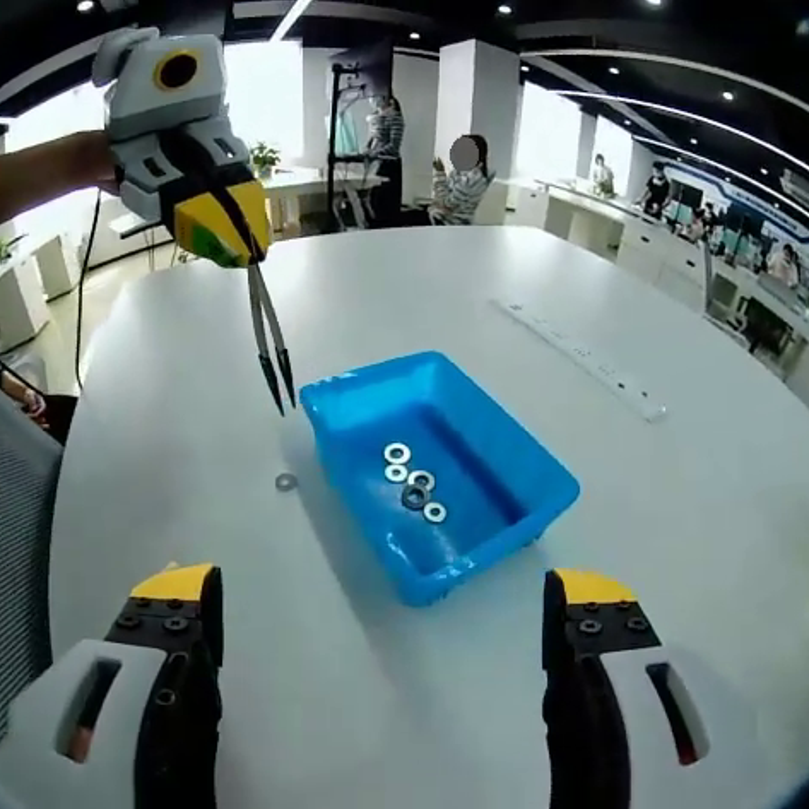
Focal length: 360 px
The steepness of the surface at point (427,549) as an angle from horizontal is 1°.
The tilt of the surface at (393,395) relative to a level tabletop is 80°.
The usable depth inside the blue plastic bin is 5.0 centimeters.
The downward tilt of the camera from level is 41°.
